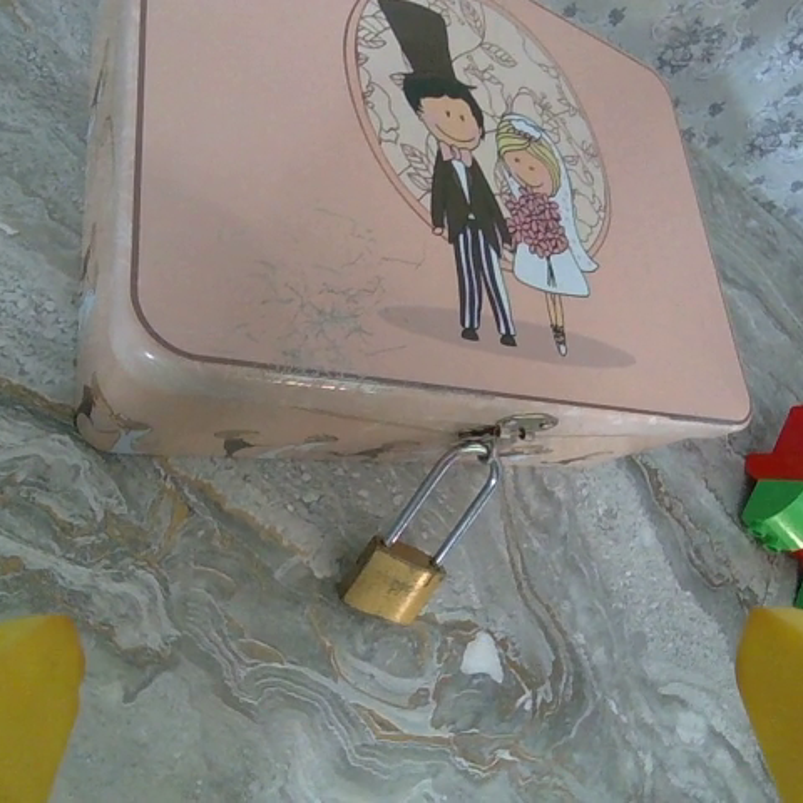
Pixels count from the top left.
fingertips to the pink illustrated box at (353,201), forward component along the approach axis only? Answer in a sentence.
The along-axis distance from the fingertips to the pink illustrated box at (353,201) works out to 11.8 cm.
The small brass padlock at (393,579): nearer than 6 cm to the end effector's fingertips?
No.
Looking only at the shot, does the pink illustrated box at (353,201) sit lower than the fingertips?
No.
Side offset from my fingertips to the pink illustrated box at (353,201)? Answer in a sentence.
For the fingers to line up with the pink illustrated box at (353,201), the hand should shift 1.4 cm left.
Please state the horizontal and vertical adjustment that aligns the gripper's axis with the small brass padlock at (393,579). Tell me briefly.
Go 0.3 cm left and 8.1 cm down.
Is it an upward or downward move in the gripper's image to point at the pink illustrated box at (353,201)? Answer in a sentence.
In the camera picture, the vertical way to aim at the pink illustrated box at (353,201) is up.
